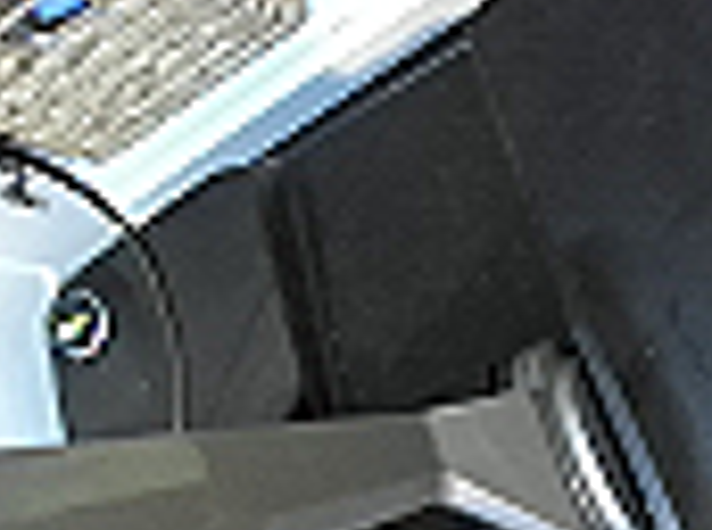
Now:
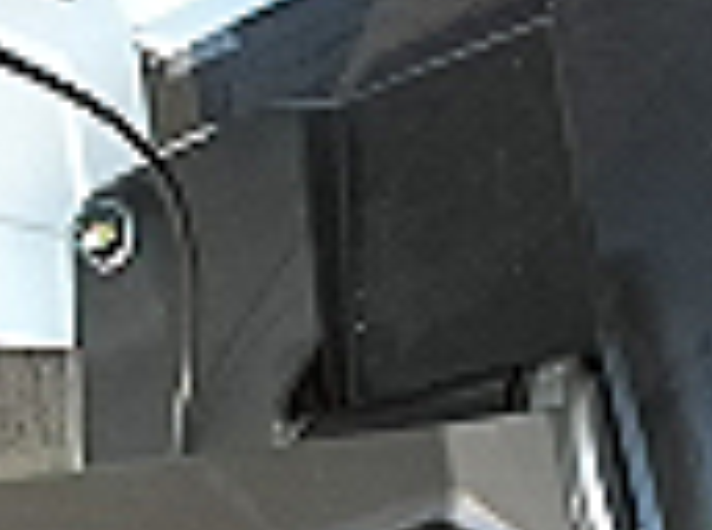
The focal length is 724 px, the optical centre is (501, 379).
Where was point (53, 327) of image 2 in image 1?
[39, 426]
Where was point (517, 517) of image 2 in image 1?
[512, 492]
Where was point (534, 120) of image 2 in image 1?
[471, 136]
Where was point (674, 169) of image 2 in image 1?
[611, 152]
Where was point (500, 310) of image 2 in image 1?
[472, 320]
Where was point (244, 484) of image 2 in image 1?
[222, 463]
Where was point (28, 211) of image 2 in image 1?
[2, 319]
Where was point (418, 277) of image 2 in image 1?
[387, 305]
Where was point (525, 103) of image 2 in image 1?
[461, 122]
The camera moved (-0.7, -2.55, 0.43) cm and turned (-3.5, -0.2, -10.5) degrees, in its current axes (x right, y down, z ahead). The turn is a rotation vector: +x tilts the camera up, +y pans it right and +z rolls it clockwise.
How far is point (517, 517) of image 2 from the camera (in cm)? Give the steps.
In image 1: (512, 492)
Lens distortion: small
Without the rotation = (512, 492) rotated by (3.5, 0.2, 10.5) degrees = (498, 448)
Shift in y = 448 − 517 = -69 px
Pixels from centre = 448 − 379 = 69 px
Depth = (focal length × move down − pixels from centre × move ahead) / shift = (724 × (-2.55) − 69 × 0.43) / (-69) = (-1846.2 − 29.67) / (-69) = -1875.87 / (-69) = 27.2 cm
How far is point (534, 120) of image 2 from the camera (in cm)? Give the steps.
In image 1: (471, 136)
Lens distortion: small
Without the rotation = (471, 136) rotated by (3.5, 0.2, 10.5) degrees = (523, 85)
Shift in y = 85 − 120 = -35 px
Pixels from centre = 85 − 379 = -294 px
Depth = (focal length × move down − pixels from centre × move ahead) / shift = (724 × (-2.55) − (-294) × 0.43) / (-35) = (-1846.2 − (-126.42)) / (-35) = -1719.78 / (-35) = 49.1 cm
